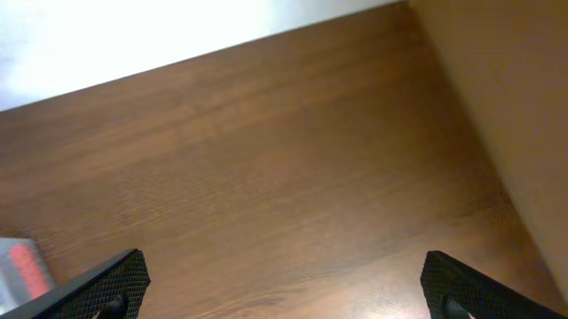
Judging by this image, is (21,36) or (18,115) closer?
(21,36)

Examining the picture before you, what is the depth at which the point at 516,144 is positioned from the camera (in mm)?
435

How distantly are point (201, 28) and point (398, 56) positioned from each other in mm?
348

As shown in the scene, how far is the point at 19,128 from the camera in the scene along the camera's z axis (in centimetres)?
44.9

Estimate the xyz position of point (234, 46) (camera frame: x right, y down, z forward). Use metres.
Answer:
(-0.083, -0.199, 0.509)

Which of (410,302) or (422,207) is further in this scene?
(422,207)

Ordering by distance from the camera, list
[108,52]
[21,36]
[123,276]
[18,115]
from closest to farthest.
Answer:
[123,276] < [21,36] < [108,52] < [18,115]

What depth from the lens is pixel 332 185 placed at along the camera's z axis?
0.463 m

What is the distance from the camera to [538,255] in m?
0.460

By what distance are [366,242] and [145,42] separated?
1.477ft

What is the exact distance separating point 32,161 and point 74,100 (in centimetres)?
11.3

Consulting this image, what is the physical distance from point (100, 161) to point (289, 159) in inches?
11.67

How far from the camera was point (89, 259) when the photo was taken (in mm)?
414

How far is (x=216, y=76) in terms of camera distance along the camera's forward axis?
19.41 inches

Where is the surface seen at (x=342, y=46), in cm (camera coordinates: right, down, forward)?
(11.1, -20.5, 52.5)

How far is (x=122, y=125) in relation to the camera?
0.462m

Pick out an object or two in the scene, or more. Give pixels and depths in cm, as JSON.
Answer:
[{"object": "white wall", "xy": [134, 36], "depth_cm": 40.5}, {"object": "container", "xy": [19, 268], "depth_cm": 38.0}]

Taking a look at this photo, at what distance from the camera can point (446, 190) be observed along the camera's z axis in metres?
0.475
